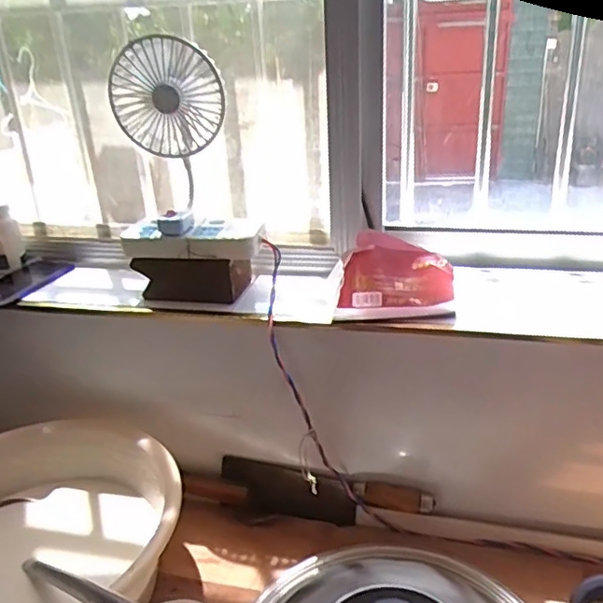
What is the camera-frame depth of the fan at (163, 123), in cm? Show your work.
Opposite edges: (122, 47), (193, 225)
Physical size parallel to the image plane ≈ 24.8 cm
Size in pixels = √((193 − 122)² + (225 − 47)²) = 192 px
Focal length ≈ 610 px
Distance = focal length × physical size ÷ size in pixels = 610 × 24.8 ÷ 192 = 78.8 cm
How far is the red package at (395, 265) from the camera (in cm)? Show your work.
Opposite edges: (344, 269), (452, 269)
Physical size parallel to the image plane ≈ 13.2 cm
Size in pixels = 452 − 344 = 108 px
Distance = focal length × physical size ÷ size in pixels = 610 × 13.2 ÷ 108 = 74.6 cm
